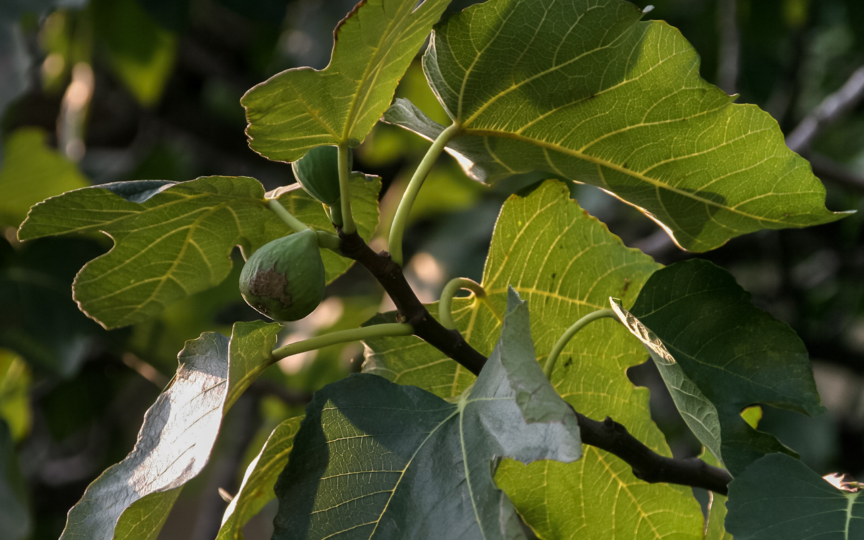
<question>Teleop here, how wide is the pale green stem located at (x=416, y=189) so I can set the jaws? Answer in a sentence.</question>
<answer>From the image, the width of the pale green stem located at (x=416, y=189) is estimated at 5 mm.</answer>
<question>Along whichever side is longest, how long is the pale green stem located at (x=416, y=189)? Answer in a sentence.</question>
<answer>The estimated length of the pale green stem located at (x=416, y=189) is 63 mm.</answer>
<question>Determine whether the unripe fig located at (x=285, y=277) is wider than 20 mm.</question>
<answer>Yes.</answer>
